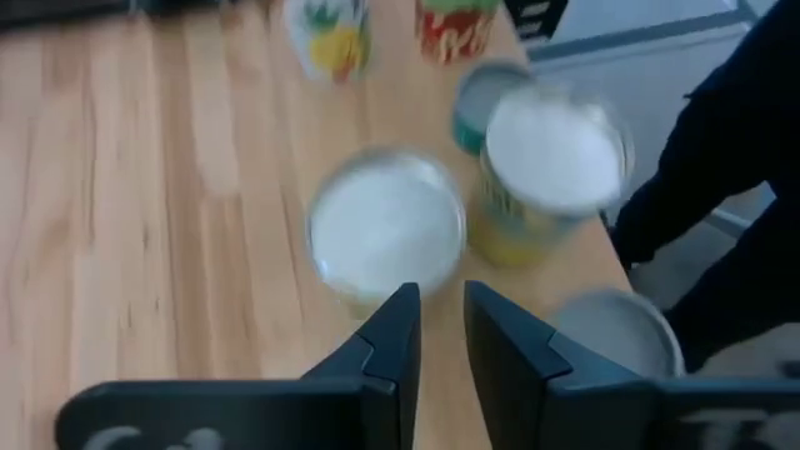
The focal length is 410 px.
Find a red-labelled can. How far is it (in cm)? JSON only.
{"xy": [451, 31], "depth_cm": 29.3}
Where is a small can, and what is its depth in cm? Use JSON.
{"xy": [538, 195], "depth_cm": 17.7}
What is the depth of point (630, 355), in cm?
19.4
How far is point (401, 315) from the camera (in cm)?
8.3
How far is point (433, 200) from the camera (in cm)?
17.9
